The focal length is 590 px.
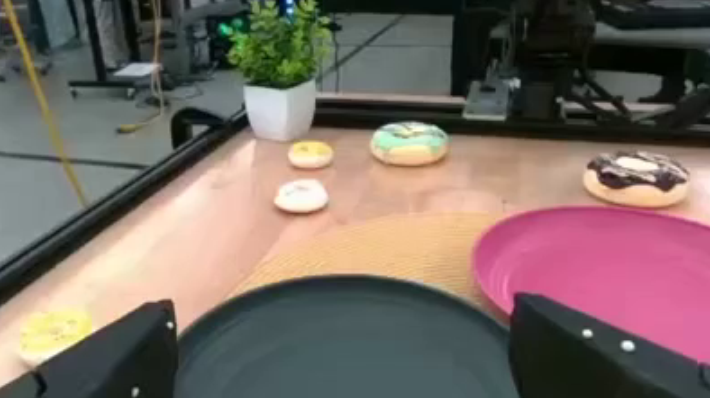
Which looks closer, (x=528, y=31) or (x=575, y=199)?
(x=575, y=199)

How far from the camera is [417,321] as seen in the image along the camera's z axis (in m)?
0.355

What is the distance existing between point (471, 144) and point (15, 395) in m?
0.663

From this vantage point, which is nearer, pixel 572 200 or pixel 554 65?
pixel 572 200

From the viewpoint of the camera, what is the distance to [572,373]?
89 millimetres

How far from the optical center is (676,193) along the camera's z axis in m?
0.550

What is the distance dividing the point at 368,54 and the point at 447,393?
4.745m

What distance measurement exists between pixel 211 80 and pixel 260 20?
13.482 feet

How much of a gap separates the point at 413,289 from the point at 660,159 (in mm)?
356

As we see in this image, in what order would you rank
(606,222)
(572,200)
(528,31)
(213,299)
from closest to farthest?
(213,299) → (606,222) → (572,200) → (528,31)

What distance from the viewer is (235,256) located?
1.512 ft

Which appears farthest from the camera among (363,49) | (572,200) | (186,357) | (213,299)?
(363,49)

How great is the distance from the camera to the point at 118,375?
0.073 metres

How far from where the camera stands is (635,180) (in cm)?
55.9

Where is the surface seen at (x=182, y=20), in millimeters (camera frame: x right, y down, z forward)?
(-1397, -1444, 4610)

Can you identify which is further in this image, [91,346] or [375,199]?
[375,199]

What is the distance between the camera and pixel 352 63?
15.253 ft

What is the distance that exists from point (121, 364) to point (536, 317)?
6.5cm

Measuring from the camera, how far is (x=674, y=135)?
690 millimetres

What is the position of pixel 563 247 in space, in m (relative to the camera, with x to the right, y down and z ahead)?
(0.152, 0.036, 0.451)

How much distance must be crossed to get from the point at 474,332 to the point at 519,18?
44.2 centimetres

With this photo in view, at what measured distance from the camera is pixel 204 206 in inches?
21.59

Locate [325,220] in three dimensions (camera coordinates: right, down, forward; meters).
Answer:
(-0.028, 0.019, 0.520)
